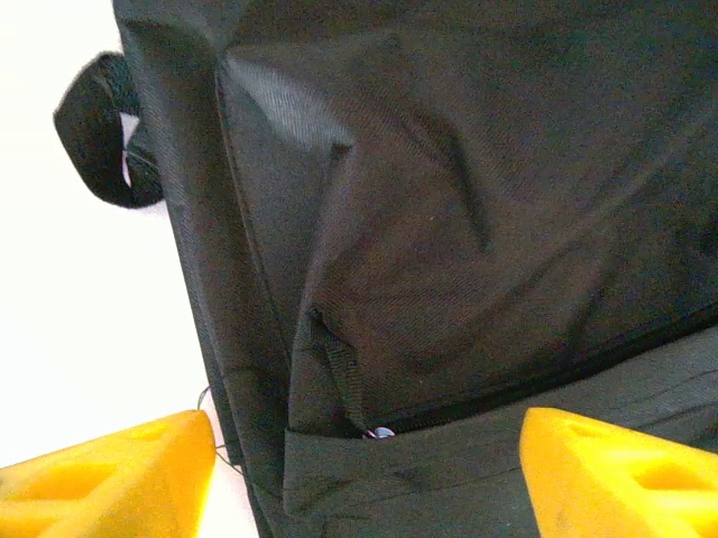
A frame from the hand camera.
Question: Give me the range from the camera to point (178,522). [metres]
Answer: 0.079m

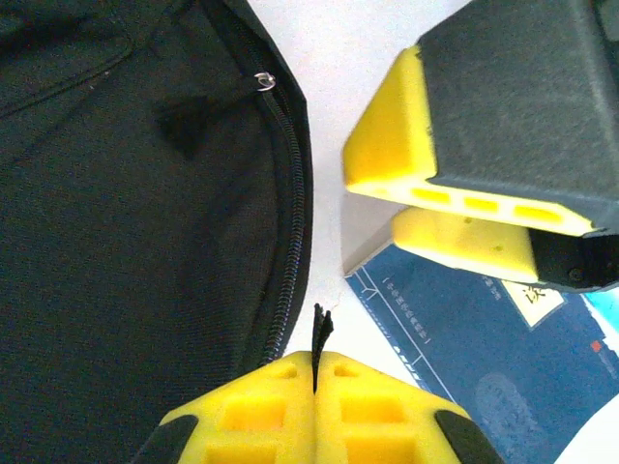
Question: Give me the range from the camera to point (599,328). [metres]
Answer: 0.276m

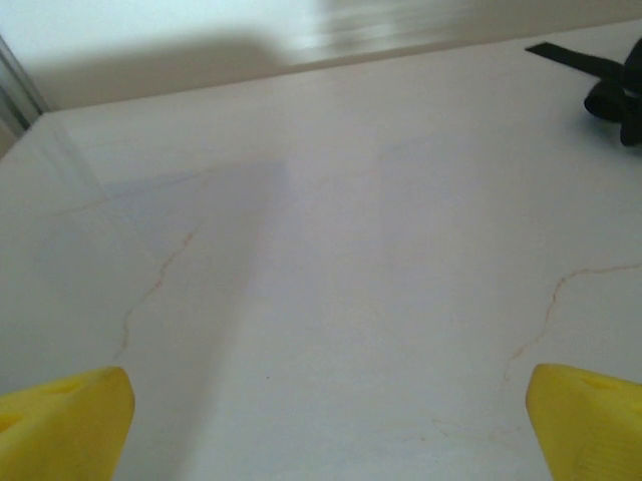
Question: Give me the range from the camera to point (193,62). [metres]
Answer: 0.435m

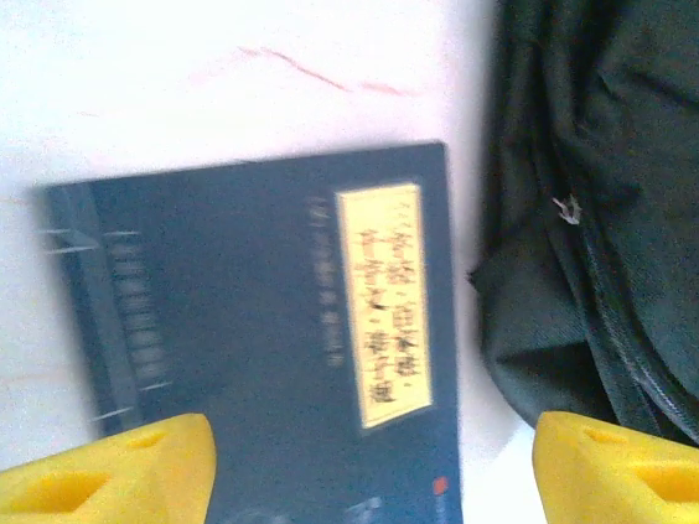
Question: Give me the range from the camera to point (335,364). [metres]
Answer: 0.176m

